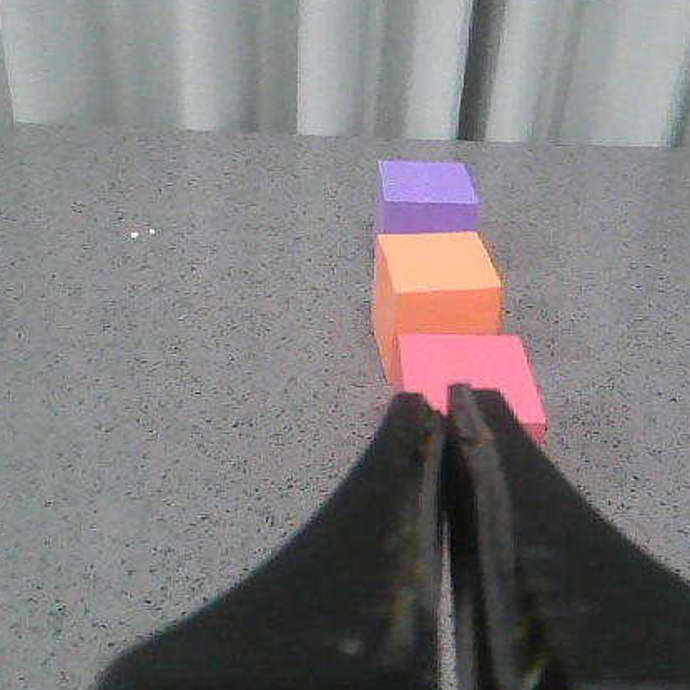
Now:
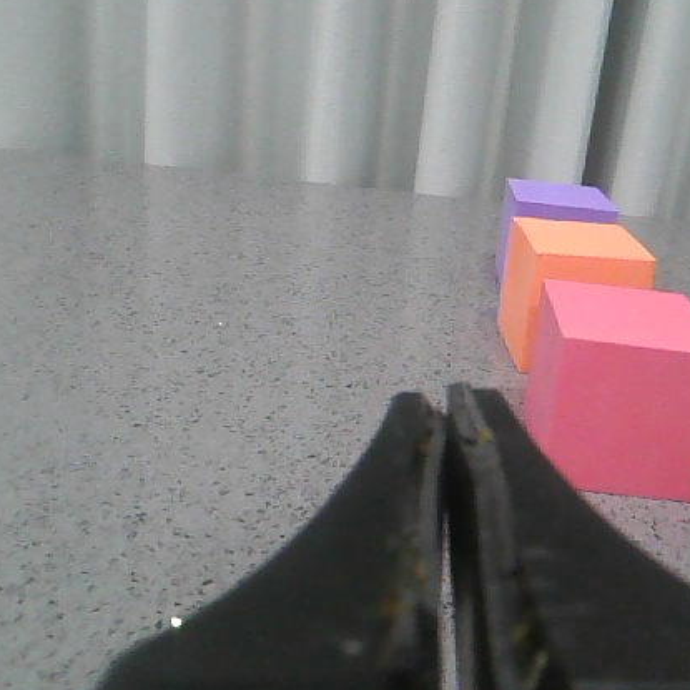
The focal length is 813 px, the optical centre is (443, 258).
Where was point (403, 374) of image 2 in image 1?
[284, 403]
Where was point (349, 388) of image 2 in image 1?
[236, 428]
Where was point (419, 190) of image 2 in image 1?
[301, 131]
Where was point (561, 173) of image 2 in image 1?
[439, 111]
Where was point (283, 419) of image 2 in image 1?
[177, 478]
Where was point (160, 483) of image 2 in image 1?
[74, 572]
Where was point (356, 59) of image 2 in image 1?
[222, 2]
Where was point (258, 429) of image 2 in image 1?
[155, 494]
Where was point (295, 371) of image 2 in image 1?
[185, 414]
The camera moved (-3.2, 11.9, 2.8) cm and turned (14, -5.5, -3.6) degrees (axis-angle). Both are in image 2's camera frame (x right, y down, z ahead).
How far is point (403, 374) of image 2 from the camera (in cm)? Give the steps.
Match in image 1: (284, 403)
Lens distortion: small
Corrected for the turn = (284, 403) rotated by (-14, 5.5, 3.6) degrees = (339, 609)
Shift in y = 609 − 374 = 235 px
Pixels from centre = 609 − 258 = 351 px
Depth = (focal length × move down − pixels from centre × move ahead) ÷ shift = (813 × 11.9 − 351 × 2.8) ÷ 235 = (9674.7 − 982.8) ÷ 235 = 8691.9 ÷ 235 = 37.0 cm
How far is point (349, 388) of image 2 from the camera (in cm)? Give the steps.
Match in image 1: (236, 428)
Lens distortion: small
Corrected for the turn = (236, 428) rotated by (-14, 5.5, 3.6) degrees = (287, 633)
Shift in y = 633 − 388 = 245 px
Pixels from centre = 633 − 258 = 375 px
Depth = (focal length × move down − pixels from centre × move ahead) ÷ shift = (813 × 11.9 − 375 × 2.8) ÷ 245 = (9674.7 − 1050) ÷ 245 = 8624.7 ÷ 245 = 35.2 cm
